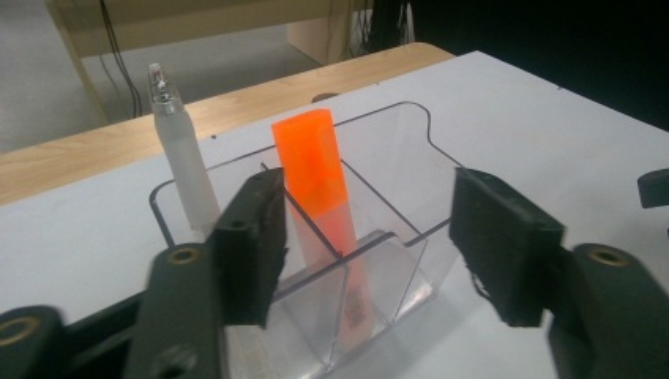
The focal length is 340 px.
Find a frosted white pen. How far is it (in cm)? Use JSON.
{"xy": [175, 130], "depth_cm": 11.1}
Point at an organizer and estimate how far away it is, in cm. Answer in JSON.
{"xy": [344, 296], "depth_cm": 12.1}
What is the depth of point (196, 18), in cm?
132.9
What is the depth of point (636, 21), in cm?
68.1
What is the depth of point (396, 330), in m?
0.194
